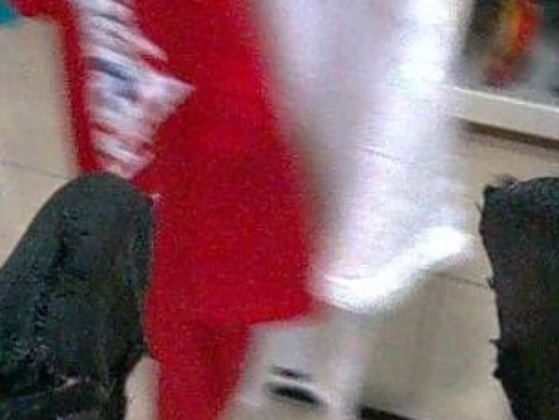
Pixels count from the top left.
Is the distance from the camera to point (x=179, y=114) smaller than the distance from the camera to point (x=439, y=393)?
Yes
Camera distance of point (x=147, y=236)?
96 millimetres
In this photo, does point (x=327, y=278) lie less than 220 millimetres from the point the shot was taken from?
No
